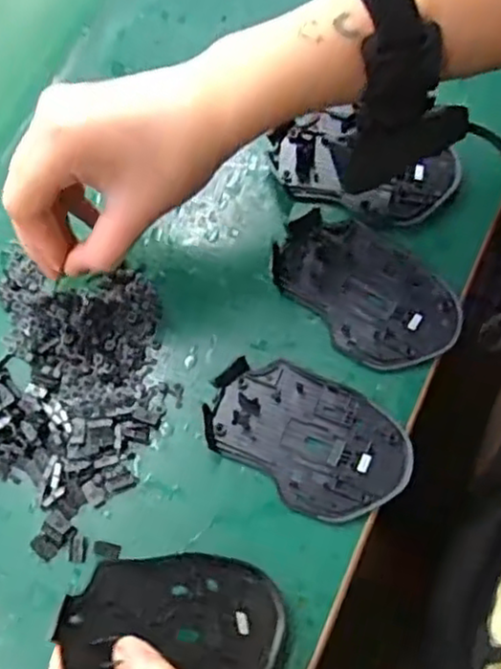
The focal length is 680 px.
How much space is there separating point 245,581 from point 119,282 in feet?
0.633

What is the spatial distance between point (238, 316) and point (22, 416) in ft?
0.452

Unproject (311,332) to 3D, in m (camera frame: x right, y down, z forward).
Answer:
(0.036, 0.001, 0.413)

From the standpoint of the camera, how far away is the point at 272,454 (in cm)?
37.7

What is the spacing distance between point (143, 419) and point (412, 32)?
0.232 meters

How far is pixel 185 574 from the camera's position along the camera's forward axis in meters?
0.317

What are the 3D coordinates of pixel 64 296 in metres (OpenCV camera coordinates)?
(-0.109, -0.020, 0.412)

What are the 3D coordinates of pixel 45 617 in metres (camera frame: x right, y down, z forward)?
(-0.108, 0.148, 0.338)

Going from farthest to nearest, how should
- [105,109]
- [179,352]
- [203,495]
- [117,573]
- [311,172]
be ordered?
[311,172] → [179,352] → [203,495] → [105,109] → [117,573]

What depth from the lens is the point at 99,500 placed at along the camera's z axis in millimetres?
364

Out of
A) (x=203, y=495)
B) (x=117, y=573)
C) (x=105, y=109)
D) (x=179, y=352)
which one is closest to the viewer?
(x=117, y=573)

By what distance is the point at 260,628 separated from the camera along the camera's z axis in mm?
321

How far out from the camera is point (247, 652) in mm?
313

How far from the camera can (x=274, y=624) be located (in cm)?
32.5

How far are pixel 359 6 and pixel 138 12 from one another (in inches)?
8.38

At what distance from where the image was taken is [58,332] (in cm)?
40.2

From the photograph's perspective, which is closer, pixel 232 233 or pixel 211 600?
pixel 211 600

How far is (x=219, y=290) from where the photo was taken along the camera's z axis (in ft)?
1.391

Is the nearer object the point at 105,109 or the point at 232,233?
the point at 105,109

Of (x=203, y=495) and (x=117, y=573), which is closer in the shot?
(x=117, y=573)

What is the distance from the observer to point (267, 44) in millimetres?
352

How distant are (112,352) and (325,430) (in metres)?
0.131
